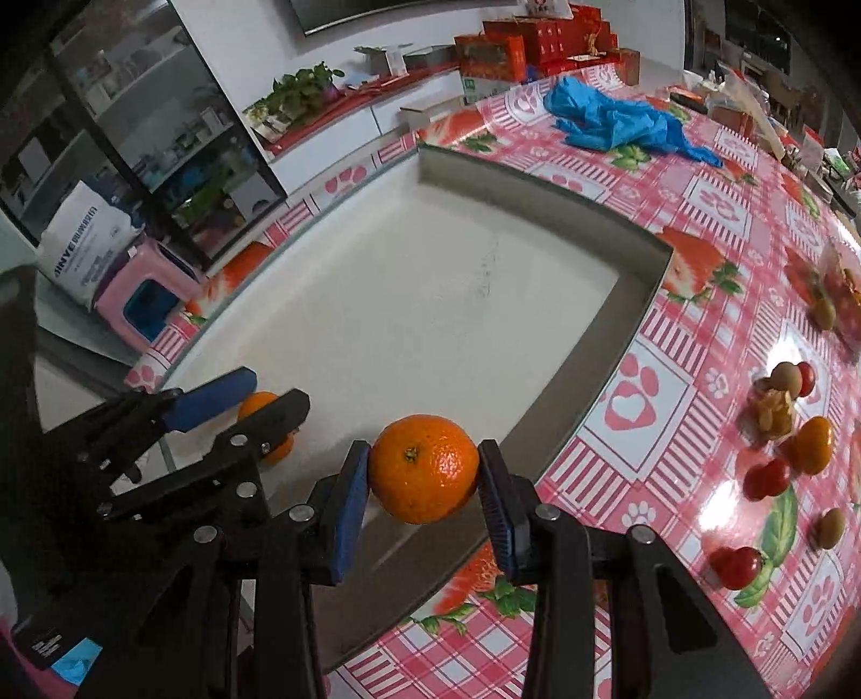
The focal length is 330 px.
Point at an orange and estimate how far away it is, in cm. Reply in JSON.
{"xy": [423, 464], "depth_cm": 9.8}
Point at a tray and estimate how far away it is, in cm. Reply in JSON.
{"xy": [467, 290], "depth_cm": 19.3}
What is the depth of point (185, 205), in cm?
97.2
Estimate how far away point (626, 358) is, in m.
0.156
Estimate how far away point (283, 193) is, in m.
1.220
